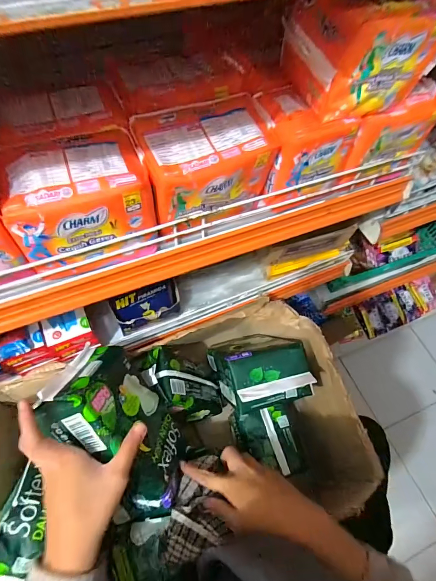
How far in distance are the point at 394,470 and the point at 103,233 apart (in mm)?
1101

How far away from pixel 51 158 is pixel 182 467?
1.209ft

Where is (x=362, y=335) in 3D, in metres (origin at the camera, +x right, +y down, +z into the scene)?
(0.450, 0.143, 1.036)

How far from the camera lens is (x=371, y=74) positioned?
31.6 cm

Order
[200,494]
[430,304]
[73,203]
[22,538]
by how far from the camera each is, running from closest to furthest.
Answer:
[73,203] < [22,538] < [200,494] < [430,304]

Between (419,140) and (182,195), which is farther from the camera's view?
(419,140)

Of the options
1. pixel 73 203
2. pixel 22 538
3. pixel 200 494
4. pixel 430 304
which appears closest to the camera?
pixel 73 203

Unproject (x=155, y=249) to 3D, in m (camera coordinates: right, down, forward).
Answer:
(-0.070, -0.044, 0.371)

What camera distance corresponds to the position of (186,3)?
7.36 inches

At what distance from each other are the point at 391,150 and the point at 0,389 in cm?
56.8

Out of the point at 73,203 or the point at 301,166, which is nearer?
the point at 73,203

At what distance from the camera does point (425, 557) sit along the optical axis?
2.880 ft

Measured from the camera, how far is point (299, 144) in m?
0.339

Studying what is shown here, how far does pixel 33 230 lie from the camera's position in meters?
0.282

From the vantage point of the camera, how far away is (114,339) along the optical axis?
20.95 inches

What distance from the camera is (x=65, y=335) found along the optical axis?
1.464 ft

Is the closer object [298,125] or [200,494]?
[298,125]

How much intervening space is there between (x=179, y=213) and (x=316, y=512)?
1.115ft

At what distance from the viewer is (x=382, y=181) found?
0.447 m

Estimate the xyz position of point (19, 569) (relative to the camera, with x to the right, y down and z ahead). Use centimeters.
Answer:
(-19.8, 27.9, 29.9)

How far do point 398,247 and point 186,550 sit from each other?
2.489ft

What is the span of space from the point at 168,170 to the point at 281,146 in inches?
4.74

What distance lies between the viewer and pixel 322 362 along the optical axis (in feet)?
1.594
